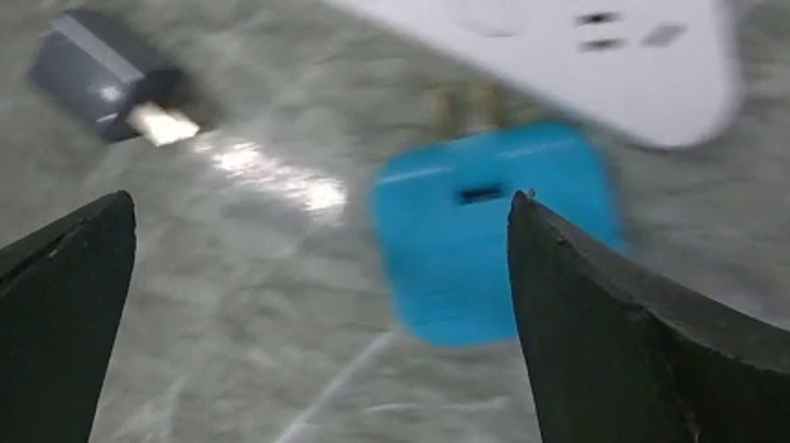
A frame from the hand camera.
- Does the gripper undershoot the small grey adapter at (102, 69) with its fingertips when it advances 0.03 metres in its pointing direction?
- Yes.
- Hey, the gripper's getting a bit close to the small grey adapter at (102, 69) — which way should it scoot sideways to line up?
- Left.
